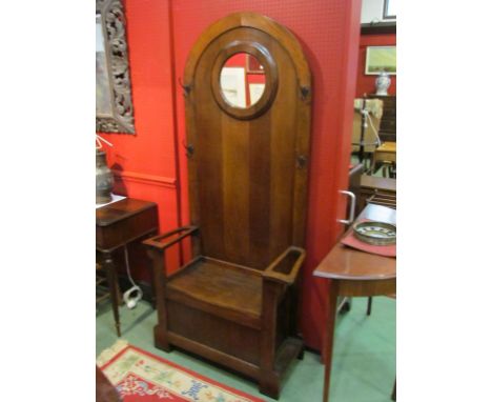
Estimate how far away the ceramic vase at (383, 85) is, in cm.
488.3
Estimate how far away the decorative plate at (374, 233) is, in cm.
160.6
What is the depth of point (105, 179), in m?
2.19
